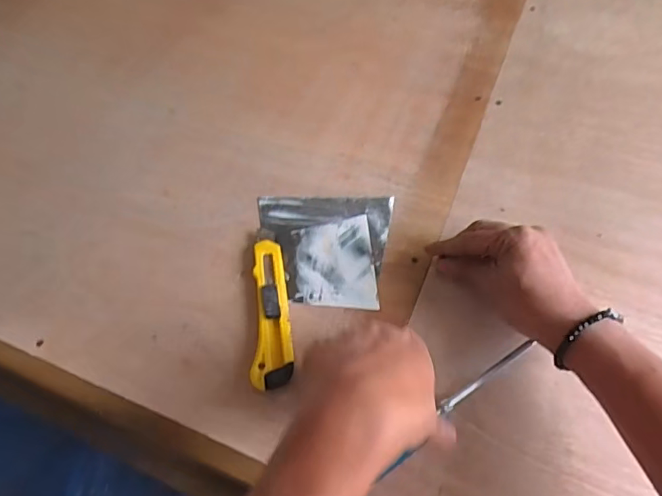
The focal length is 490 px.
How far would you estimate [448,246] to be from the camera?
1.472 feet

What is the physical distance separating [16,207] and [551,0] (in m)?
0.747

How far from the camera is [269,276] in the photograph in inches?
18.52

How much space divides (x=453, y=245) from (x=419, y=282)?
0.052 m

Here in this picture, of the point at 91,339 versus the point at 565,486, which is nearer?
the point at 565,486

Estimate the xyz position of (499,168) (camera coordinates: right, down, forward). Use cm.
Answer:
(18.8, -8.8, 54.3)

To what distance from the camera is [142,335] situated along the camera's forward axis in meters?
0.455

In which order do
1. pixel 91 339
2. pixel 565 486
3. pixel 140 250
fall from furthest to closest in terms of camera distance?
pixel 140 250
pixel 91 339
pixel 565 486

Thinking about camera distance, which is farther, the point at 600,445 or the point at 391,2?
the point at 391,2

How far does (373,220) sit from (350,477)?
30.9 centimetres

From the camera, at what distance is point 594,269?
471 mm

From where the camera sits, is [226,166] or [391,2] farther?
[391,2]

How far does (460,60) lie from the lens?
0.639m

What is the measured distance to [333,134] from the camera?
57.8 cm

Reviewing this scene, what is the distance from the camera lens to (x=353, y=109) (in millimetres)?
595

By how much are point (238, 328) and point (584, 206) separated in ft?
1.224

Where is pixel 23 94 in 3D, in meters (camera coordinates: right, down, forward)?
(-0.387, -0.193, 0.613)

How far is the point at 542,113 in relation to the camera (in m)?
0.583

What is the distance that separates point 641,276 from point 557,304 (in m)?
0.161

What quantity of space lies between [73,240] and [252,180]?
0.199 metres

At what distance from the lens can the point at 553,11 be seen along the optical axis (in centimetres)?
68.2

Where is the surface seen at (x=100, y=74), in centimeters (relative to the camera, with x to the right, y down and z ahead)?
(-29.0, -21.9, 61.4)

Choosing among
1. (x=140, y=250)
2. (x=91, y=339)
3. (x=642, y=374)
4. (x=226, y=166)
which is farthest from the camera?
(x=226, y=166)
